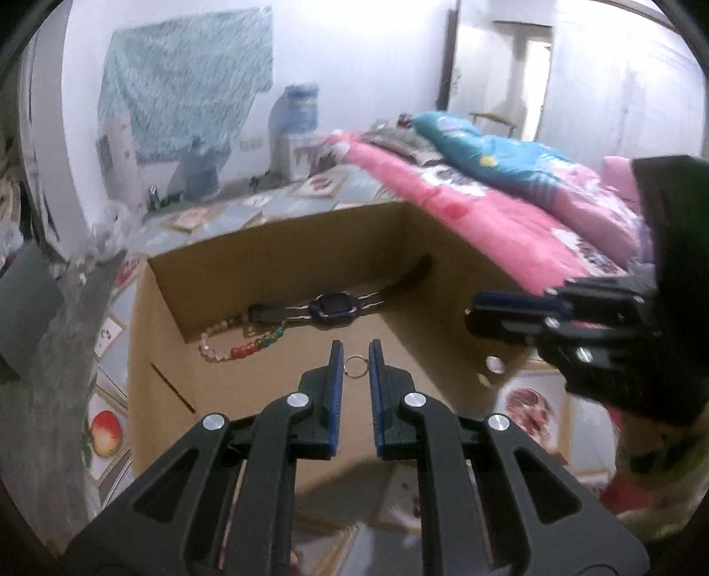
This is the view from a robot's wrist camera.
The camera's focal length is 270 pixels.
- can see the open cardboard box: yes
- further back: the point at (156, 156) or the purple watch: the point at (156, 156)
